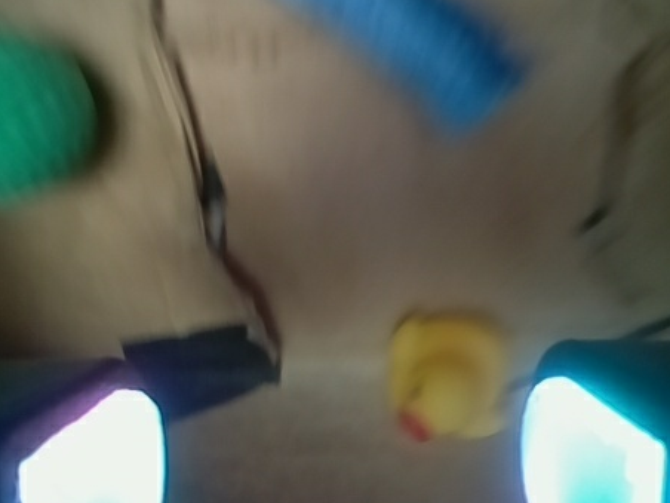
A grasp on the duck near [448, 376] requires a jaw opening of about 3.6 centimetres.
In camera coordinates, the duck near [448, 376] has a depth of 14.9 centimetres.
